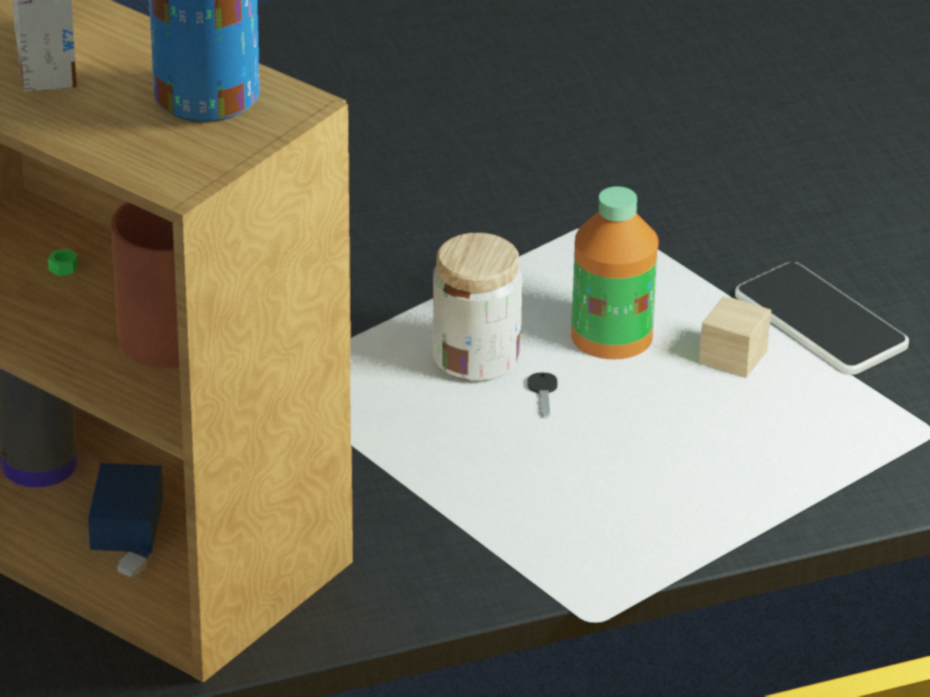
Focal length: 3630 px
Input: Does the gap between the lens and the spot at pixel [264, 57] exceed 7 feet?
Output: Yep
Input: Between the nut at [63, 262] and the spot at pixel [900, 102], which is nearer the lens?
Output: The nut at [63, 262]
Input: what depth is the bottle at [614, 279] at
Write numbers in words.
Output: Ten feet
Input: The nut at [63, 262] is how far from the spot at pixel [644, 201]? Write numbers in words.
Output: Two feet
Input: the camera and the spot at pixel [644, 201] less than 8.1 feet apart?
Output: Nope
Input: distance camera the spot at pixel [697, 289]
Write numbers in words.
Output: Ten feet
